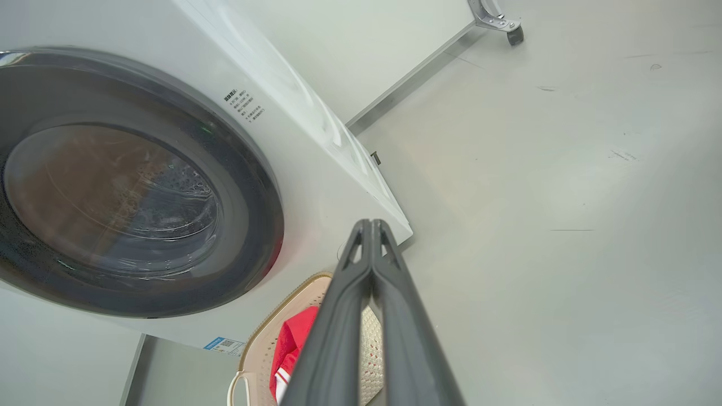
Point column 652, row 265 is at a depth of 0.36 m.
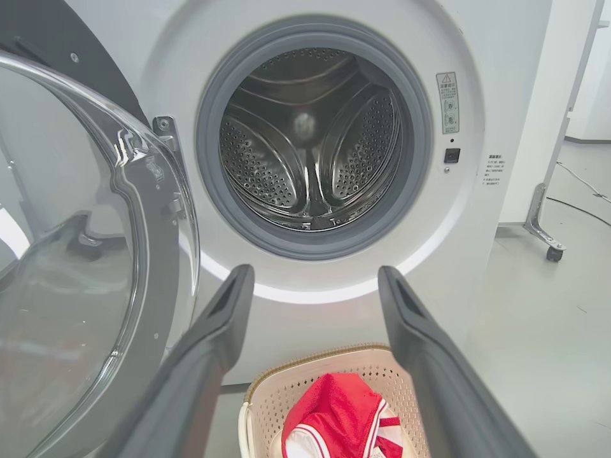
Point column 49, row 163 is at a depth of 0.24 m.
